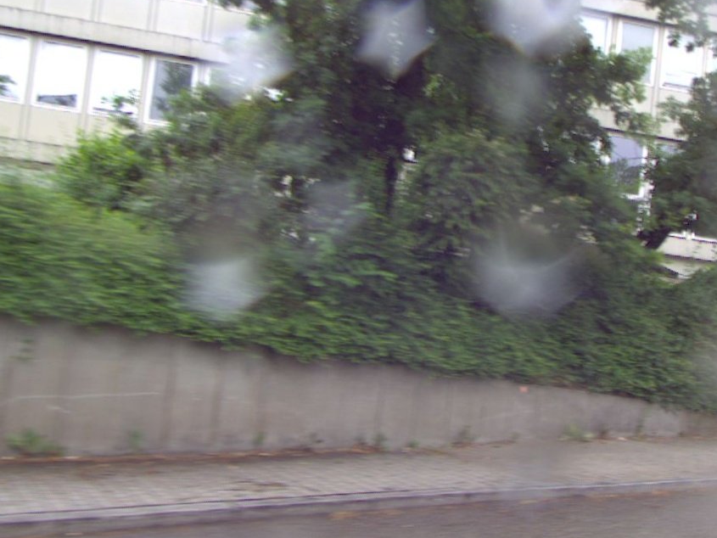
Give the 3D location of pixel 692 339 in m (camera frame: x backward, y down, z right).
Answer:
(-12.70, 1.03, 5.17)

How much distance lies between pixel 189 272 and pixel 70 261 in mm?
1135

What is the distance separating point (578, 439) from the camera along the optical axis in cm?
1046

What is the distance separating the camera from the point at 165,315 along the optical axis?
8220 millimetres

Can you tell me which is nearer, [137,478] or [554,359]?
[137,478]

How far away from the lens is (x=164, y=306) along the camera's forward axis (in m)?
8.24

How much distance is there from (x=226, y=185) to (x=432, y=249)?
3.12 metres

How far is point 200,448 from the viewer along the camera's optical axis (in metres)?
8.29

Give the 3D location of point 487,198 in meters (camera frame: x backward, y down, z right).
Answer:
(-10.31, -0.83, 1.59)

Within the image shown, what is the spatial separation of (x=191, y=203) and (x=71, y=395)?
2.25 meters

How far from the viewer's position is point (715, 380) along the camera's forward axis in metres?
12.6

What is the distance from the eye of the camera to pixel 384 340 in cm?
946

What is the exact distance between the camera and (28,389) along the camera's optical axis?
758 centimetres

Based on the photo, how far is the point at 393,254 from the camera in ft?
32.0

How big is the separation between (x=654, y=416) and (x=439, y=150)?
16.8 ft

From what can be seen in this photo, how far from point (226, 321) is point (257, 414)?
1.02 metres

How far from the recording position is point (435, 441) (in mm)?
9871

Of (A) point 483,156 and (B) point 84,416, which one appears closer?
(B) point 84,416

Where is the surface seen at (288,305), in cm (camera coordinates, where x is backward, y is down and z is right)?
(-917, 40, -76)

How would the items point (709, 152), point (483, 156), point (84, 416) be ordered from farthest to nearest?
point (709, 152)
point (483, 156)
point (84, 416)

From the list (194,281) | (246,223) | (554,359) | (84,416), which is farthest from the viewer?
(554,359)

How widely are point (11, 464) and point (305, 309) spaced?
330cm
